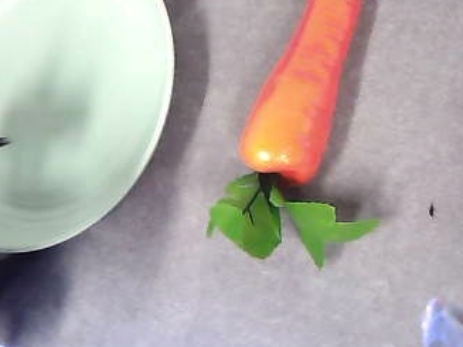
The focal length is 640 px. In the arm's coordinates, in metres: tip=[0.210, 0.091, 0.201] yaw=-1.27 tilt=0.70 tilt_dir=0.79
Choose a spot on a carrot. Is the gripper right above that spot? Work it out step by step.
Carrot: at (289, 125)
Going straight down, the gripper lands at: (351, 336)
Offset right in the image ≈ -0.018 m
Offset up in the image ≈ 0.096 m
Image right, in the arm's axes = (cos(yaw), sin(yaw)) = (cos(-1.27), sin(-1.27)) = (0.296, -0.955)
Image up, in the arm's axes = (-sin(yaw), cos(yaw)) = (0.955, 0.296)
Move = offset right × image right + offset up × image up = -0.018 × (0.296, -0.955) + 0.096 × (0.955, 0.296) = (0.086, 0.046) m
Goal = tip + move = (0.210, 0.091) + (0.086, 0.046) = (0.296, 0.137) m
Length of the move = √(0.086² + 0.046²) = 0.098 m
Lined up (within 0.02 m)? 0.098 ≥ 0.02, so no
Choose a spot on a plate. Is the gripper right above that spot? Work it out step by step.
Plate: at (40, 48)
Going straight down, the gripper lands at: (351, 336)
Offset right in the image ≈ -0.190 m
Offset up in the image ≈ 0.178 m
Image right, in the arm's axes = (cos(yaw), sin(yaw)) = (cos(-1.27), sin(-1.27)) = (0.296, -0.955)
Image up, in the arm's axes = (-sin(yaw), cos(yaw)) = (0.955, 0.296)
Move = offset right × image right + offset up × image up = -0.190 × (0.296, -0.955) + 0.178 × (0.955, 0.296) = (0.114, 0.234) m
Goal = tip + move = (0.210, 0.091) + (0.114, 0.234) = (0.324, 0.325) m
Length of the move = √(0.114² + 0.234²) = 0.260 m
Lined up (within 0.02 m)? 0.260 ≥ 0.02, so no
